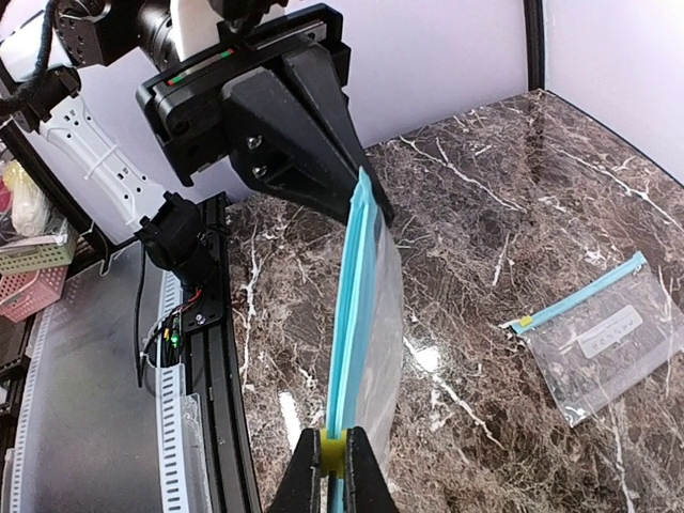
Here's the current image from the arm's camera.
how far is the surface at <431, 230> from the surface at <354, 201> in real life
about 37.8 cm
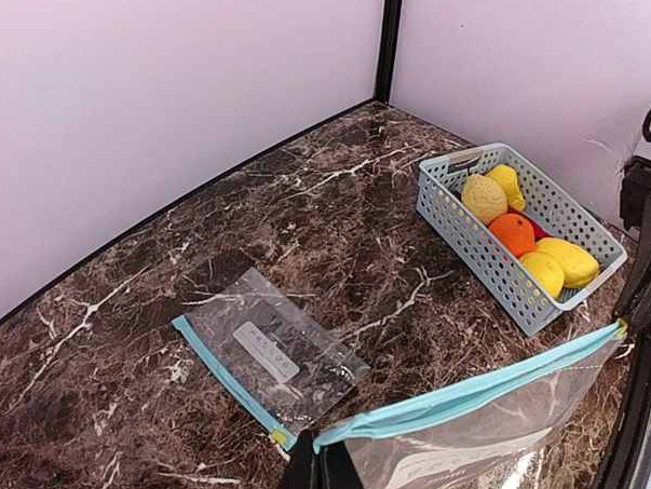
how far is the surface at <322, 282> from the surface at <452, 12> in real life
about 64.6 cm
